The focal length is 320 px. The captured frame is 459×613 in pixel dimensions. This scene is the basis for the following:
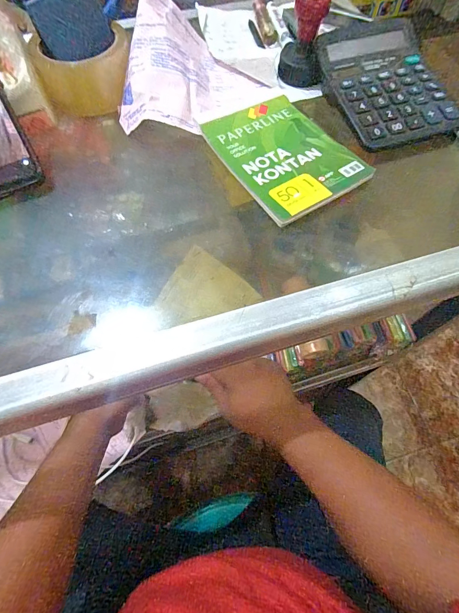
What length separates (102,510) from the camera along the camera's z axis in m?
0.461

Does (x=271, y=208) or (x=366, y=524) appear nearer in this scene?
(x=271, y=208)

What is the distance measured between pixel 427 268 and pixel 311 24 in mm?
282

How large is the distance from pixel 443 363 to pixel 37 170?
1.207 m

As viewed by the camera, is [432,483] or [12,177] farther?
[432,483]

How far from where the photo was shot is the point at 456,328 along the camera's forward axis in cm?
107.2

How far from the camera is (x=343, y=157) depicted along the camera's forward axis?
0.985 ft

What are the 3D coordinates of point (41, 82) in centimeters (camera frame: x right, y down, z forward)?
(-19.0, -22.7, 32.4)

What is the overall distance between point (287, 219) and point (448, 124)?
207 millimetres

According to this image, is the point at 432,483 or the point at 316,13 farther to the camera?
the point at 432,483

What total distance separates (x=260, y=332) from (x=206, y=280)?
28.6 centimetres

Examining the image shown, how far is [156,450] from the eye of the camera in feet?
1.620

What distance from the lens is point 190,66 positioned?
0.330 meters

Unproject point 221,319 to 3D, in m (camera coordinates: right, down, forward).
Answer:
(-0.006, 0.009, 0.239)

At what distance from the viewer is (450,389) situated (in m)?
1.014

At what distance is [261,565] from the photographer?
322mm

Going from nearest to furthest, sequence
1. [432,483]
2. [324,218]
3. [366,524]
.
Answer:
[366,524] → [324,218] → [432,483]

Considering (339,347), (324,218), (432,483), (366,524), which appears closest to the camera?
(366,524)

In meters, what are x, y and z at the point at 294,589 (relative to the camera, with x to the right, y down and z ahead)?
(0.059, 0.256, 0.296)

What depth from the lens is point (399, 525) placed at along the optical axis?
0.293 metres

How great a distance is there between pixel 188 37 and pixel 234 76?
6.1 cm

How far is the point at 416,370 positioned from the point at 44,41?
3.874 feet

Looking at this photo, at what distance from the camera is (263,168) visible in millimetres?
299
